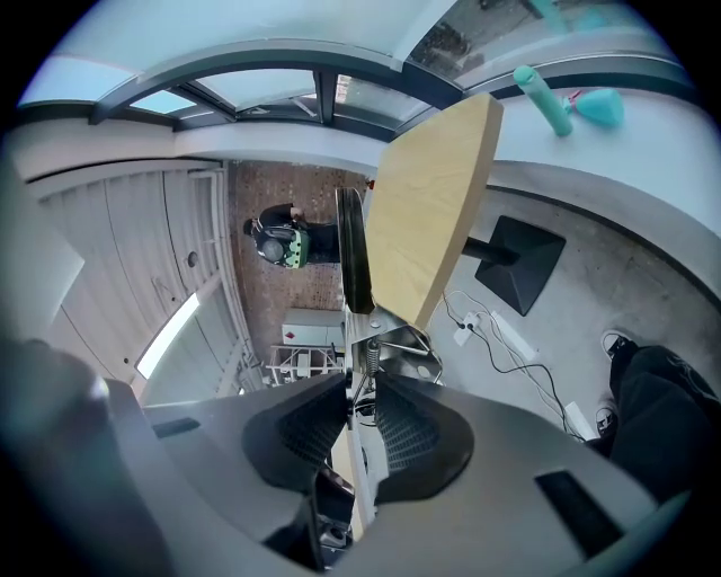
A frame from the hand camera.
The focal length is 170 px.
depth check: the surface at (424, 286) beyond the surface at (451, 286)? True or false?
False

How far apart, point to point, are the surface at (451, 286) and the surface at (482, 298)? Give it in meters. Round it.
About 0.28 m.

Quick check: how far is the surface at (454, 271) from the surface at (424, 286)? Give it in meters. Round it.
About 0.98 m.

